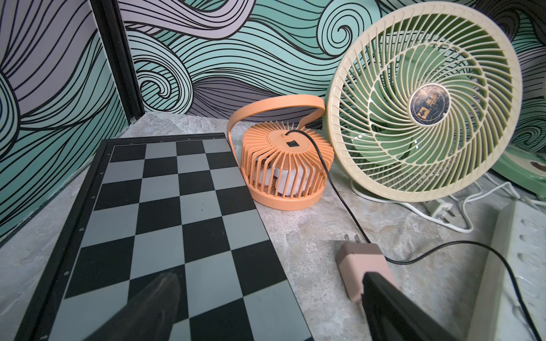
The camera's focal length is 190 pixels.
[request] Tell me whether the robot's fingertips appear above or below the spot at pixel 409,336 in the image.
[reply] Above
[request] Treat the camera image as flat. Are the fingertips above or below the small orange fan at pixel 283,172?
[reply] Below
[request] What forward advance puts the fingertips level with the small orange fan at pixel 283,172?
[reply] Approximately 5.4 in
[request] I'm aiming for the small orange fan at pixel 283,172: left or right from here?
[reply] Right
